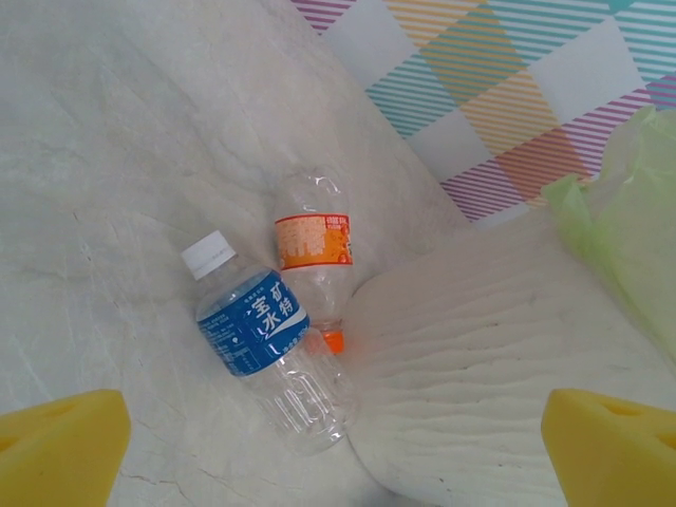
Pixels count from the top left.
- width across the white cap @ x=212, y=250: 0.020 m.
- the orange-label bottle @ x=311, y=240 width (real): 0.040 m.
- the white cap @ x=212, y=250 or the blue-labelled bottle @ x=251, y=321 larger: The blue-labelled bottle.
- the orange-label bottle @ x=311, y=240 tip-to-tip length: 0.058 m.
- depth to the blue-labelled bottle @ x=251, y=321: 0.252 m.
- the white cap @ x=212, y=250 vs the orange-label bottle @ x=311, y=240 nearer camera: The white cap.
